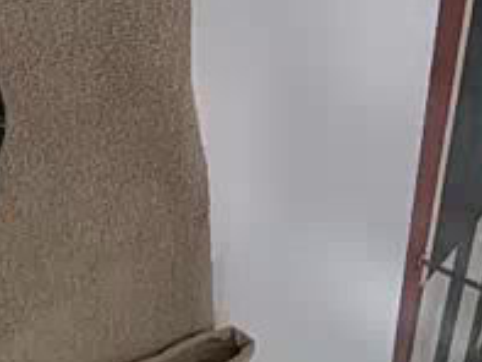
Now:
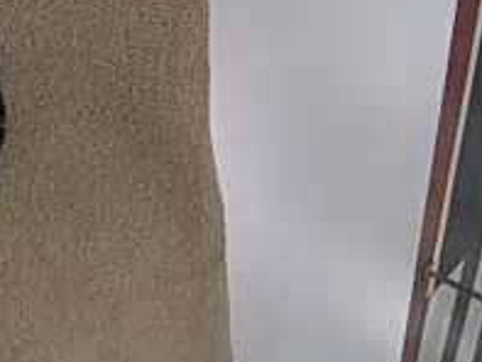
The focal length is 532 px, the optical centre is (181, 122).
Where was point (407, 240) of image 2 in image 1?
[396, 221]
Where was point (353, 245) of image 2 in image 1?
[341, 225]
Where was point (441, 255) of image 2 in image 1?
[434, 244]
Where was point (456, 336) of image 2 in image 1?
[450, 323]
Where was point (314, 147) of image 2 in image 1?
[298, 124]
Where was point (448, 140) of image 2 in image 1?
[438, 130]
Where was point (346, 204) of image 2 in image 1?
[332, 183]
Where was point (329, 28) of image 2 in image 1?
[309, 1]
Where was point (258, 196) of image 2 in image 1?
[241, 173]
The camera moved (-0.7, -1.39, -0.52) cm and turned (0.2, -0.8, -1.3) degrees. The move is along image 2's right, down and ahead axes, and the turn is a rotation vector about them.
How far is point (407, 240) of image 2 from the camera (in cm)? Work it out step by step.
In image 1: (396, 221)
Lens distortion: small
Corrected for the turn = (396, 221) rotated by (-0.2, 0.8, 1.3) degrees = (402, 228)
Parallax in y = 228 - 240 = -12 px
Pixels from centre = 228 - 122 = 106 px
Depth = (focal length · move down - pixels from centre · move ahead) / parallax = (532 · (-1.39) - 106 · (-0.52)) / (-12) = (-739.48 - (-55.12)) / (-12) = -684.36 / (-12) = 57.0 cm
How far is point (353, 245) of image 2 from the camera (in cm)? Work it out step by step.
In image 1: (341, 225)
Lens distortion: small
Corrected for the turn = (341, 225) rotated by (-0.2, 0.8, 1.3) degrees = (347, 231)
Parallax in y = 231 - 245 = -14 px
Pixels from centre = 231 - 122 = 109 px
Depth = (focal length · move down - pixels from centre · move ahead) / parallax = (532 · (-1.39) - 109 · (-0.52)) / (-14) = (-739.48 - (-56.68)) / (-14) = -682.8 / (-14) = 48.8 cm
